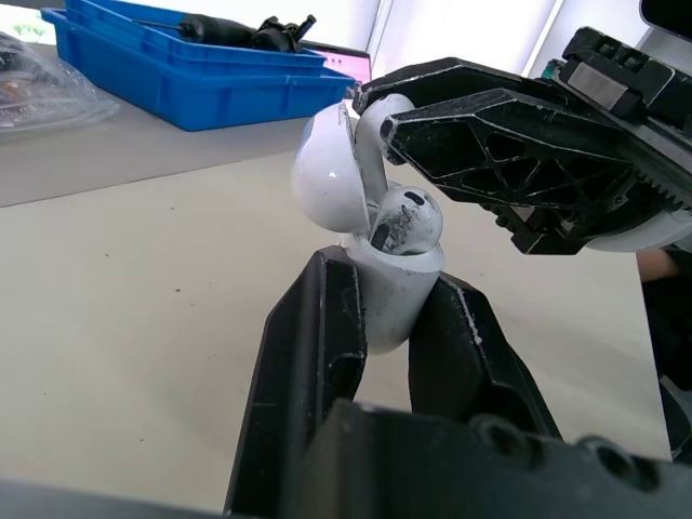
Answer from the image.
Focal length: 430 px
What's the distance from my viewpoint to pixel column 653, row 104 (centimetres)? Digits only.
10.0
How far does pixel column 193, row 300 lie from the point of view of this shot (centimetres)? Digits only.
22.2
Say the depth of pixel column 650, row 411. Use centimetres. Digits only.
24.7
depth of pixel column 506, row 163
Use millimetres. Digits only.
95
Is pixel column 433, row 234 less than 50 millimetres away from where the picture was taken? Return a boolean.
False
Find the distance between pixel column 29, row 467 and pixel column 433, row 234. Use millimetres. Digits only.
152
